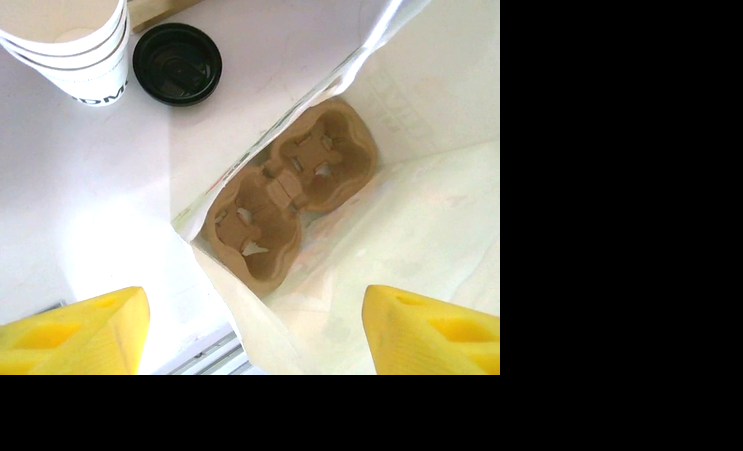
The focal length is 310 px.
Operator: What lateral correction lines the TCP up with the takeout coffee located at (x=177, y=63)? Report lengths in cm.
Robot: 8.2 centimetres left.
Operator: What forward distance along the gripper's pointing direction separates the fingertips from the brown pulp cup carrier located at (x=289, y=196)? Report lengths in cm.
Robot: 21.8 centimetres ahead.
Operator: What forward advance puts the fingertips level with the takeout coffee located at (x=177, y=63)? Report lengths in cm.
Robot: Around 28.6 centimetres forward.
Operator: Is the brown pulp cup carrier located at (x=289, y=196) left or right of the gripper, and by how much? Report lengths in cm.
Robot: I'd say 3.8 centimetres right.
